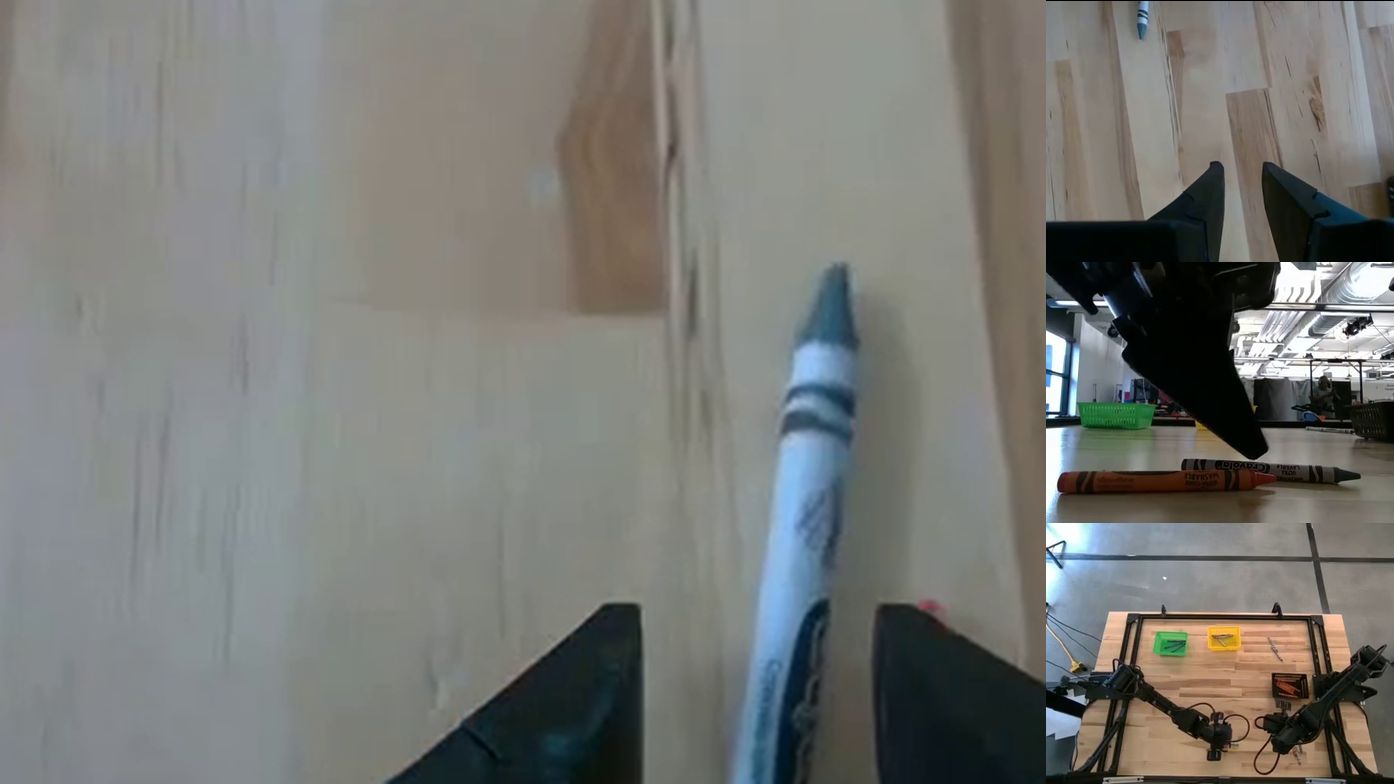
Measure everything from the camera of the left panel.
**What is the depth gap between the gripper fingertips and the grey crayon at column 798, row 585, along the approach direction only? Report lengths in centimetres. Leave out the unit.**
1.0

